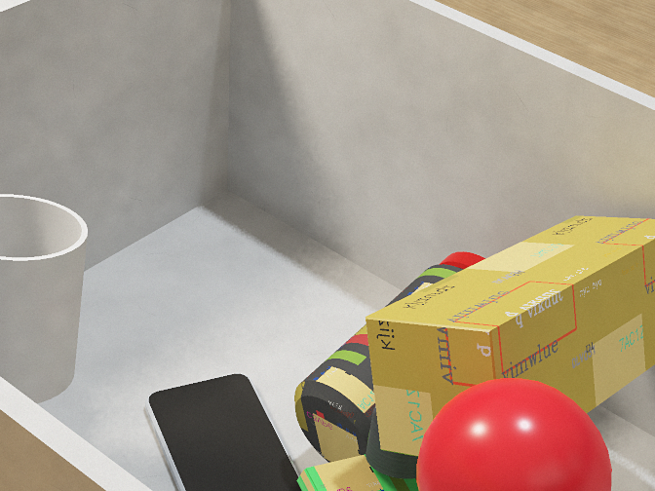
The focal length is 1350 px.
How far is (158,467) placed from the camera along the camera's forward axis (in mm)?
798

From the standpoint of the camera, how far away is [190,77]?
0.932 meters

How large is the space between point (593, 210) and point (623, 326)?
0.125 m

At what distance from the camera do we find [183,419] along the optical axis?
0.819 meters

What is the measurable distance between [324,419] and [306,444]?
0.230 ft

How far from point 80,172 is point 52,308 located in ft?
0.706

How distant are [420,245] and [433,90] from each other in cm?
11.9

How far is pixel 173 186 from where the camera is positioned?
971 mm

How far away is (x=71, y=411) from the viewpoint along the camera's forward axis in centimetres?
83.0

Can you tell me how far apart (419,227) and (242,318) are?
0.438ft

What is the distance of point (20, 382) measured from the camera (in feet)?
2.295

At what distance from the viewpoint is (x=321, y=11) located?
2.866ft

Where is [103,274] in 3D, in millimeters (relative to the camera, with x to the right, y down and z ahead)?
(-154, 20, 936)

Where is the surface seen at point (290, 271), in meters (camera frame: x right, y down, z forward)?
(-0.026, 0.018, 0.951)

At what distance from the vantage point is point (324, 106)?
0.912m

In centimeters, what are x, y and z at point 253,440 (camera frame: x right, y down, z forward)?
(-4.4, 11.7, 80.8)

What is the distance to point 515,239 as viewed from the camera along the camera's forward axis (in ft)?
2.779
